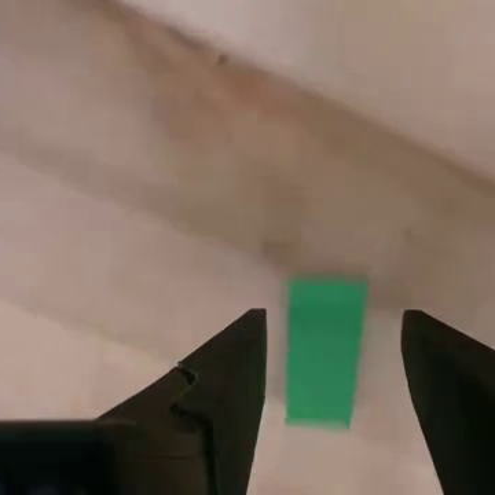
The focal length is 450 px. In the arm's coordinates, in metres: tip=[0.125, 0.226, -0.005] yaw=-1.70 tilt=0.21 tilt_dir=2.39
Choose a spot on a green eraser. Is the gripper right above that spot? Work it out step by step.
Green eraser: at (326, 297)
Where the gripper would land: (341, 309)
Gap right in the picture ≈ -0.004 m
Gap up in the picture ≈ 0.003 m
Picture right, in the arm's axes = (cos(yaw), sin(yaw)) = (cos(-1.70), sin(-1.70)) = (-0.129, -0.992)
Picture up, in the arm's axes = (-sin(yaw), cos(yaw)) = (0.992, -0.129)
Move = gap right × picture right + gap up × picture up = -0.004 × (-0.129, -0.992) + 0.003 × (0.992, -0.129) = (0.003, 0.004) m
New position = tip + move = (0.125, 0.226) + (0.003, 0.004) = (0.128, 0.230) m
Distance to move = √(0.003² + 0.004²) = 0.005 m
Lined up (within 0.02 m)? 0.005 < 0.02, so yes
